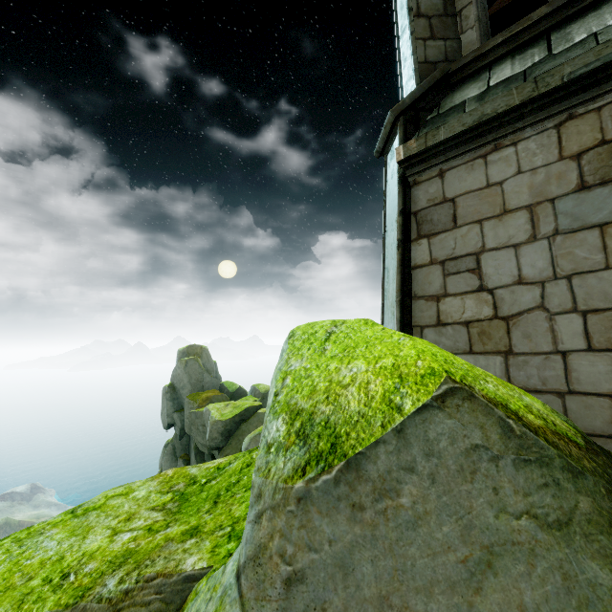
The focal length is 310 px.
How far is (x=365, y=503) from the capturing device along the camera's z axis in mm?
1042

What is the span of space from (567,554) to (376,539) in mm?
598

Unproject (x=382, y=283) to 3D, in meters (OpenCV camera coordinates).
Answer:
(1.13, -0.33, 4.48)

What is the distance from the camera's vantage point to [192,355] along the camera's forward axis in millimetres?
24078

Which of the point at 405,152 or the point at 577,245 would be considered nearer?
the point at 577,245

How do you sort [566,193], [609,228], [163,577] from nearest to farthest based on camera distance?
1. [163,577]
2. [609,228]
3. [566,193]

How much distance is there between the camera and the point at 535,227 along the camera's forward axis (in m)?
2.96

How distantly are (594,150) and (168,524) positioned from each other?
436 centimetres

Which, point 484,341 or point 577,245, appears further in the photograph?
point 484,341

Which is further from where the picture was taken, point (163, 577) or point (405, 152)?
point (405, 152)

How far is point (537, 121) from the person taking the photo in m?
3.01

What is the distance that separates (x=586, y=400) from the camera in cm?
260

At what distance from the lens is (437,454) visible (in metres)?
1.07

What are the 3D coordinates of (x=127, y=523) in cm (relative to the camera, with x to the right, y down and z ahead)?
(-105, 128, 181)

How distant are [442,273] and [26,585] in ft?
13.0

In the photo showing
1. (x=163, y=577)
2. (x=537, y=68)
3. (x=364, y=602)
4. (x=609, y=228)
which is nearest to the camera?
(x=364, y=602)

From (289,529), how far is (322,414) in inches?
16.6

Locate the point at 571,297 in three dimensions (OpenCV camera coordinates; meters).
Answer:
(2.37, -0.07, 2.73)

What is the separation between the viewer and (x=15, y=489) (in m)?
59.9

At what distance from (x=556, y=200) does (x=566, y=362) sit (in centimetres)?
151

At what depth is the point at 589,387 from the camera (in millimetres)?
2600

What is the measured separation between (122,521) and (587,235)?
414 centimetres

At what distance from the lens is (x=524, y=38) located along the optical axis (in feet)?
11.5
